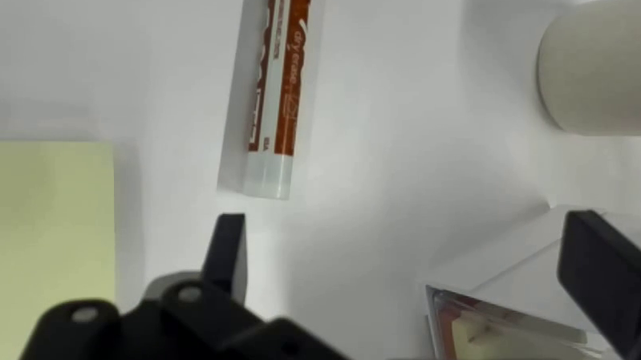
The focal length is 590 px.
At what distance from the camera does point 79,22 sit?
0.629 feet

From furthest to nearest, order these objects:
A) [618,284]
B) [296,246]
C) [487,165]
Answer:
1. [487,165]
2. [296,246]
3. [618,284]

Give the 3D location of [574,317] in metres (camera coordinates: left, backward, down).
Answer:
(-0.099, -0.236, 0.053)

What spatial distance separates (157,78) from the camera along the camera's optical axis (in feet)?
0.686

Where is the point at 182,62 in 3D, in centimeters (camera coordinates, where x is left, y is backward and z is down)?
(5.1, -21.4, -4.3)

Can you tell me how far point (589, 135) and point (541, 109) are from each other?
0.105ft

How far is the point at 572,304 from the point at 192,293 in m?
0.185

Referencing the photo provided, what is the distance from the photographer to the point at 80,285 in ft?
0.620

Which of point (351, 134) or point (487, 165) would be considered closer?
point (351, 134)

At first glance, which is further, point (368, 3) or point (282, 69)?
point (368, 3)

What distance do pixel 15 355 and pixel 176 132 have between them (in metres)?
0.089

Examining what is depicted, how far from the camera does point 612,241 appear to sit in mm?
142

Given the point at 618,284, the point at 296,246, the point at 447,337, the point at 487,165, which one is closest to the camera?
the point at 618,284

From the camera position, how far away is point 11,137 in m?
0.182

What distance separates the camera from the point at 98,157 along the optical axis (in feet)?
0.624

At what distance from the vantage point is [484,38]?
1.034 ft

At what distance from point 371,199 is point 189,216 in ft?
0.299

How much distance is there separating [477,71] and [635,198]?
7.28 inches

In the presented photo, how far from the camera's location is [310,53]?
0.818 feet

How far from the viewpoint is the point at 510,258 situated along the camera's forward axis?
0.302 m

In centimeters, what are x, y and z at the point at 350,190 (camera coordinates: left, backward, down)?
(-1.4, -26.9, 0.5)

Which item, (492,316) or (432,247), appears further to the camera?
(432,247)

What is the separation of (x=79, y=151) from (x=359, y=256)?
137 mm
